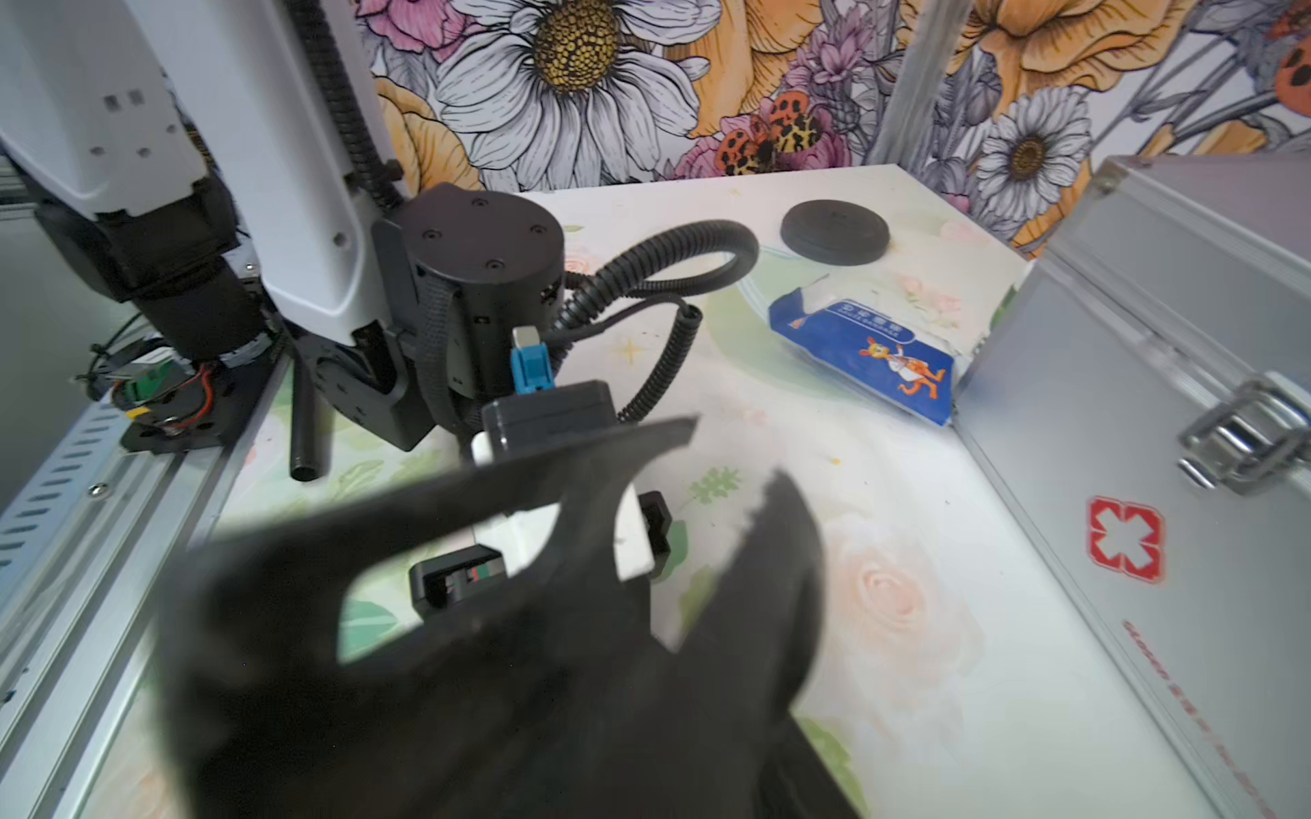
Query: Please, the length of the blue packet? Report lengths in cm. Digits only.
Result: 13.6
